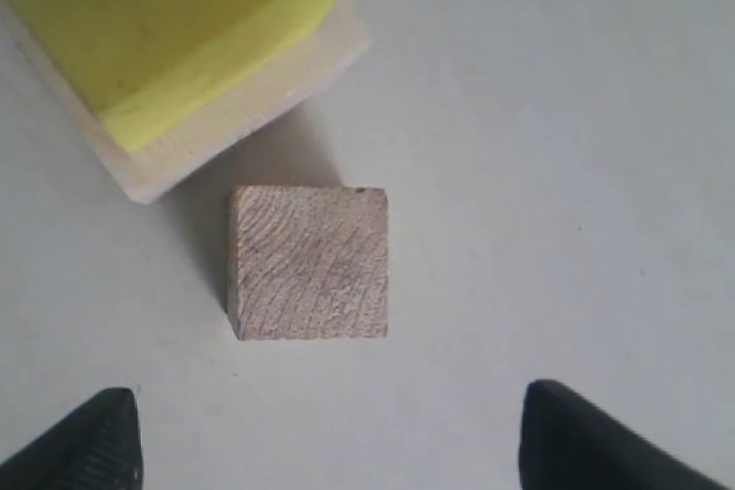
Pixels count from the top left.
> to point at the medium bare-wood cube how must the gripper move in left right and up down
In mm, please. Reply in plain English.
To line the gripper up with the medium bare-wood cube, it should move 5 mm left and 6 mm up.
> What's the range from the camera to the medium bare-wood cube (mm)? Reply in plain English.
The scene depth at the medium bare-wood cube is 200 mm.
